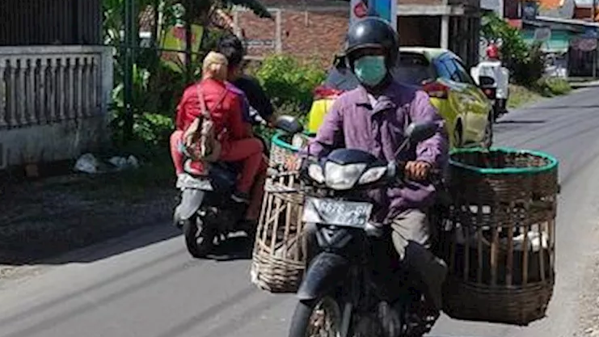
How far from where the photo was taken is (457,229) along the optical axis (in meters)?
6.32

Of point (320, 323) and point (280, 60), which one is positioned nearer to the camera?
point (320, 323)

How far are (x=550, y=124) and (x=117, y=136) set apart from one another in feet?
46.8

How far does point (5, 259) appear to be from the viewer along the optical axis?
9.77 m

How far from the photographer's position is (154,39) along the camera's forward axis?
2311 centimetres

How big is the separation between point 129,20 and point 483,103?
5.38 metres

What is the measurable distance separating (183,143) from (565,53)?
6066 centimetres

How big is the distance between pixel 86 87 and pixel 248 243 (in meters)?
6.17

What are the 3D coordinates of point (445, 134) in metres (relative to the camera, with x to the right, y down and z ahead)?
(0.74, -0.17, 6.05)

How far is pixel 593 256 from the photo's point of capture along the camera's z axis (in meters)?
10.2

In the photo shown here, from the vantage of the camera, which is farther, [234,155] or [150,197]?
[150,197]

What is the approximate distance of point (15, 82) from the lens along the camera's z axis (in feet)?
47.4

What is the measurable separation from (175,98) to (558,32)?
178 feet

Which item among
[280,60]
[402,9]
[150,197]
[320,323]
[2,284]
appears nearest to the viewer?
[320,323]

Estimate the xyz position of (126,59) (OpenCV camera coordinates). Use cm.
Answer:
(-247, -156, 1737)

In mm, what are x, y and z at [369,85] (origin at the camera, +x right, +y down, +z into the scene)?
(362, -434, 6220)

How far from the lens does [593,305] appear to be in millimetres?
8305

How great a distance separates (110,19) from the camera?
71.5 feet

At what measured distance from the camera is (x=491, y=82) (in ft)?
77.6

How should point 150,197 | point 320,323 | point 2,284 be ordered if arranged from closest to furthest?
point 320,323, point 2,284, point 150,197

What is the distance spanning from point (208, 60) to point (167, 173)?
17.3 ft

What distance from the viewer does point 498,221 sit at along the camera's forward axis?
6130mm

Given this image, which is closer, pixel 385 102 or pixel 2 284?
pixel 385 102
